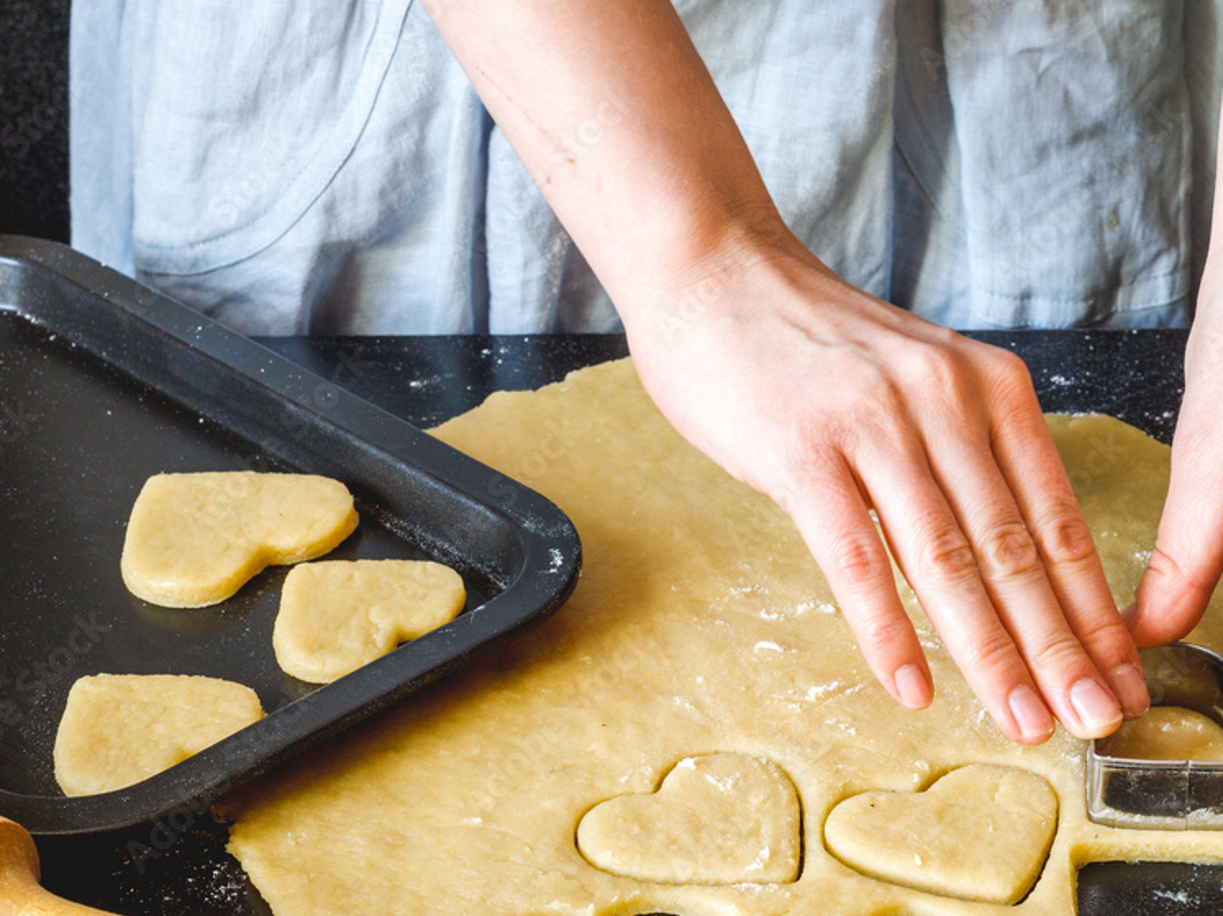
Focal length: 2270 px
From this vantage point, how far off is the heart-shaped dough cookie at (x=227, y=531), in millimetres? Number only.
627

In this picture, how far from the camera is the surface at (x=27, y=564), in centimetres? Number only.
62.9

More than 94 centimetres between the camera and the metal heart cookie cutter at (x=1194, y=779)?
no

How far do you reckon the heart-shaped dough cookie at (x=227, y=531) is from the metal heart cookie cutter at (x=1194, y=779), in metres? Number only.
0.268

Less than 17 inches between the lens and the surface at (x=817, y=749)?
no

